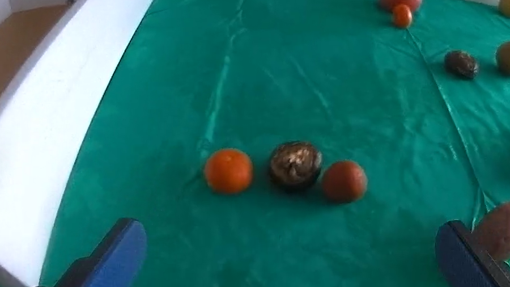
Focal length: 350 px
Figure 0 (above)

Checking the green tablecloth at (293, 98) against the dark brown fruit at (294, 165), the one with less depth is the dark brown fruit.
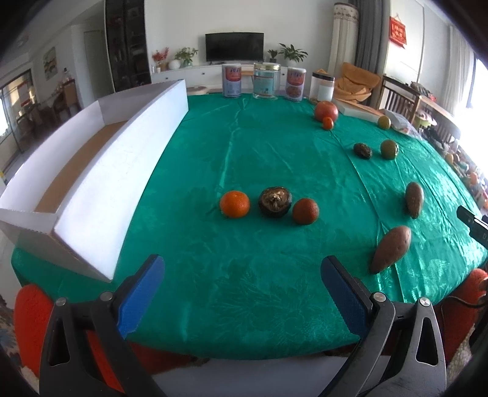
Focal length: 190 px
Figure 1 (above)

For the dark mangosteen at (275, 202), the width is 1.6 in.
